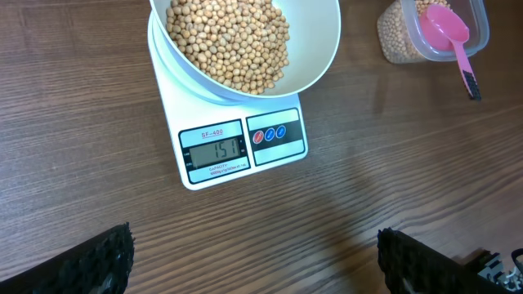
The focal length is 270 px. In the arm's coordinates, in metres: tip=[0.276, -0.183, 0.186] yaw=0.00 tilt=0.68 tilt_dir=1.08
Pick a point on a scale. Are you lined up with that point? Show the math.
Scale: at (237, 143)
Spot straight below the gripper: (192, 202)
Error right in the picture ≈ 0.042 m
Error up in the picture ≈ 0.063 m
Picture right, in the arm's axes = (cos(yaw), sin(yaw)) = (cos(0.00), sin(0.00)) = (1.000, 0.000)
Picture up, in the arm's axes = (-sin(yaw), cos(yaw)) = (0.000, 1.000)
Move = error right × picture right + error up × picture up = 0.042 × (1.000, 0.000) + 0.063 × (0.000, 1.000) = (0.042, 0.063) m
New position = tip + move = (0.276, -0.183) + (0.042, 0.063) = (0.318, -0.120) m
Distance to move = √(0.042² + 0.063²) = 0.076 m
Lined up (within 0.02 m)? 0.076 ≥ 0.02, so no
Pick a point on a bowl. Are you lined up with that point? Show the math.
Bowl: at (318, 49)
Spot straight below the gripper: (192, 202)
Error right in the picture ≈ 0.104 m
Error up in the picture ≈ 0.152 m
Picture right, in the arm's axes = (cos(yaw), sin(yaw)) = (cos(0.00), sin(0.00)) = (1.000, 0.000)
Picture up, in the arm's axes = (-sin(yaw), cos(yaw)) = (0.000, 1.000)
Move = error right × picture right + error up × picture up = 0.104 × (1.000, 0.000) + 0.152 × (0.000, 1.000) = (0.104, 0.152) m
New position = tip + move = (0.276, -0.183) + (0.104, 0.152) = (0.380, -0.031) m
Distance to move = √(0.104² + 0.152²) = 0.184 m
Lined up (within 0.02 m)? 0.184 ≥ 0.02, so no
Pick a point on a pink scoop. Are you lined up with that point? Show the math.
Pink scoop: at (445, 29)
Spot straight below the gripper: (192, 202)
Error right in the picture ≈ 0.325 m
Error up in the picture ≈ 0.236 m
Picture right, in the arm's axes = (cos(yaw), sin(yaw)) = (cos(0.00), sin(0.00)) = (1.000, 0.000)
Picture up, in the arm's axes = (-sin(yaw), cos(yaw)) = (0.000, 1.000)
Move = error right × picture right + error up × picture up = 0.325 × (1.000, 0.000) + 0.236 × (0.000, 1.000) = (0.325, 0.236) m
New position = tip + move = (0.276, -0.183) + (0.325, 0.236) = (0.601, 0.053) m
Distance to move = √(0.325² + 0.236²) = 0.402 m
Lined up (within 0.02 m)? 0.402 ≥ 0.02, so no
